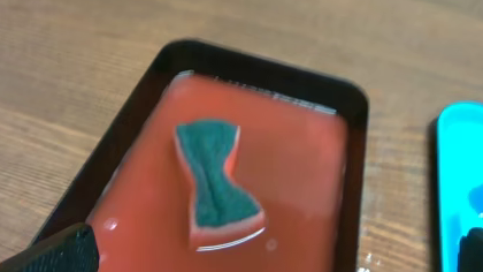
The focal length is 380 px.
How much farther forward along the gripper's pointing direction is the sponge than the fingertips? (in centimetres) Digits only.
12.3
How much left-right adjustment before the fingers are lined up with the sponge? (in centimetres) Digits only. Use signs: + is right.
-3.5
